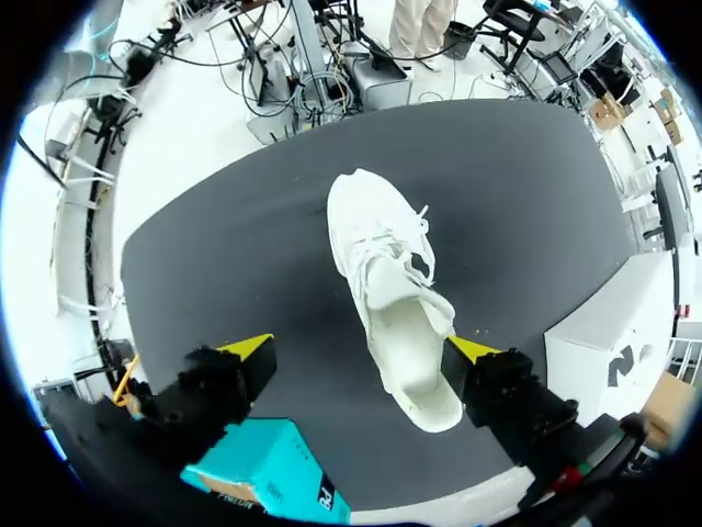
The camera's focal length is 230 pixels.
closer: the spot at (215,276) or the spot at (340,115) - the spot at (215,276)
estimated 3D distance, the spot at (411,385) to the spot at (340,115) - 43 inches
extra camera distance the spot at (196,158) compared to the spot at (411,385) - 38 inches
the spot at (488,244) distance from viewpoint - 11 inches
